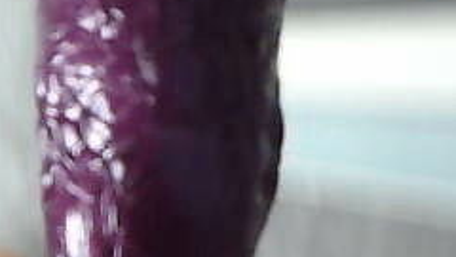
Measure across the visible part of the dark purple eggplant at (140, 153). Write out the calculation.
Actual size: about 3.0 cm
Edges: (42, 153), (278, 153)
Size in the image = 278 - 42 = 236 px
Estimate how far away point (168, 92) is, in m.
0.098
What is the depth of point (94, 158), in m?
0.103
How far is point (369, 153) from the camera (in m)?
0.214
